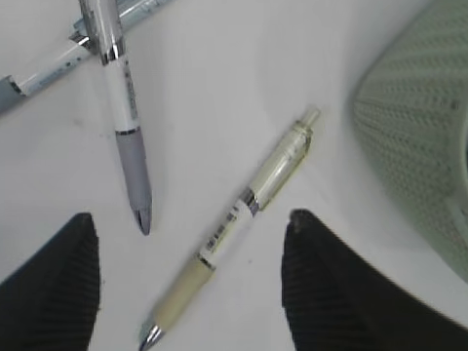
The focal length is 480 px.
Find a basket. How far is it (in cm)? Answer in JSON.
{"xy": [436, 144], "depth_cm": 17.6}
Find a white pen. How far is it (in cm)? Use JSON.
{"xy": [112, 75], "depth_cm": 21.3}
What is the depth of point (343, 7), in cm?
25.1
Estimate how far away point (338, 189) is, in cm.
26.4
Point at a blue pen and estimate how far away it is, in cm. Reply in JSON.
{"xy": [41, 70], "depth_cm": 21.3}
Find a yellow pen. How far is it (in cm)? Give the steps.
Pixel: (236, 221)
Opposite edges: (139, 349), (319, 113)
Apparent size = sqrt((319 - 139)**2 + (349 - 113)**2) = 297 px
True size ~ 15.1 cm
Depth = focal length * true size / apparent size = 480 * 15.1 / 297 = 24.4 cm
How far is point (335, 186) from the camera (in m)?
0.263
